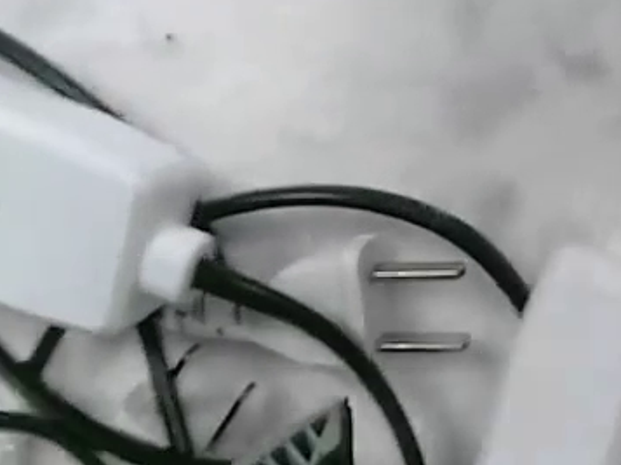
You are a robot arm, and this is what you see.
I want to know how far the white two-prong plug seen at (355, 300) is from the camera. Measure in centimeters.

~12.7 cm

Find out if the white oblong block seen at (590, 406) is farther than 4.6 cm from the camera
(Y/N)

Y

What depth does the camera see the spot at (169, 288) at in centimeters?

~11.8 cm

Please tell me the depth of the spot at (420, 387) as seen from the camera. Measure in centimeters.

~13.2 cm

